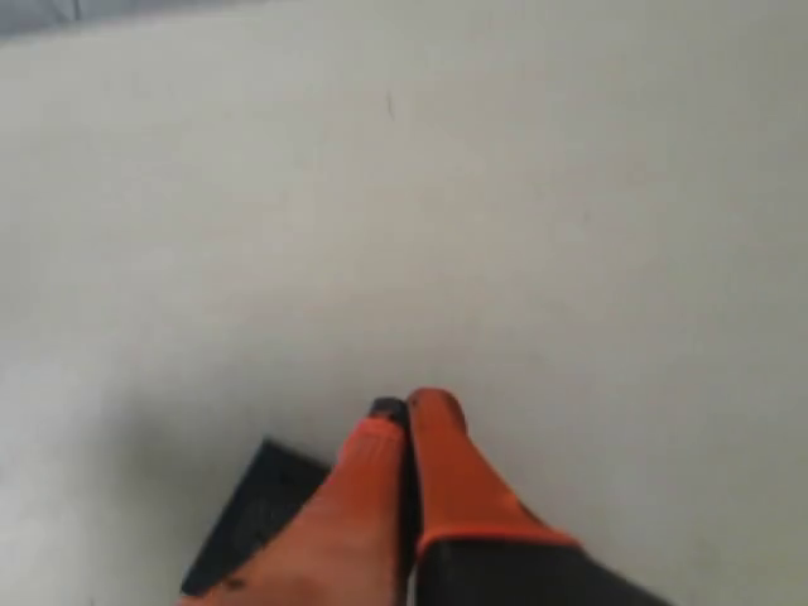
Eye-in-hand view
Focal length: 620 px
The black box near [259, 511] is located 222 millimetres from the end effector's fingertips.
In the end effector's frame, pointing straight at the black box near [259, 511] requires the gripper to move down.
